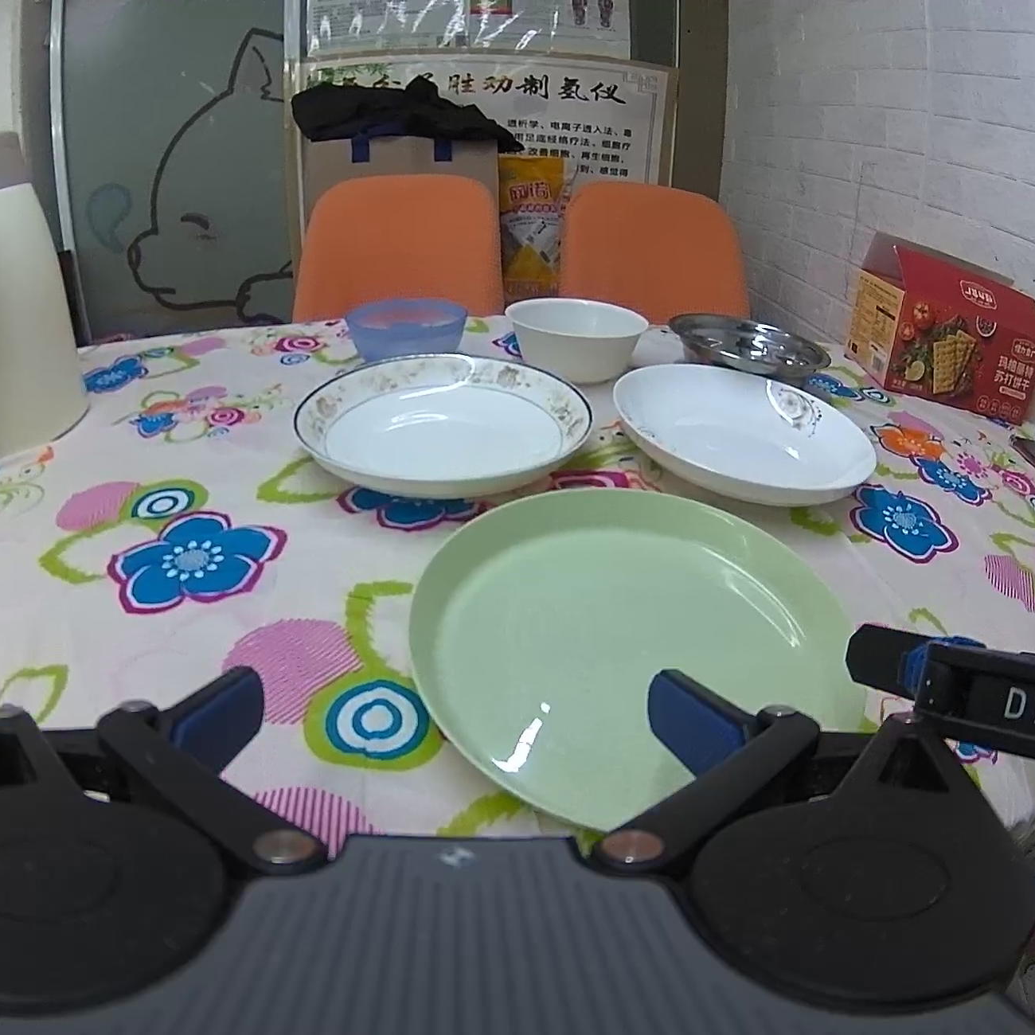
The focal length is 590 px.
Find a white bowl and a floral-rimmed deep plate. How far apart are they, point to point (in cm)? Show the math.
White bowl: at (578, 339), depth ≈ 41.3 cm
Floral-rimmed deep plate: at (414, 425), depth ≈ 38.3 cm
Offset across the image ≈ 13.6 cm
Depth offset = 41.3 - 38.3 = 3.0 cm
Straight-line distance = √(offset across the image² + depth offset²) = √(13.6² + 3.0²) = 13.9 cm
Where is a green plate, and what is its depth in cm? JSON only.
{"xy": [547, 616], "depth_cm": 24.4}
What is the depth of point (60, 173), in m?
1.191
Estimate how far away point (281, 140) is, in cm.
123.2
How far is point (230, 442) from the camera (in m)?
0.373
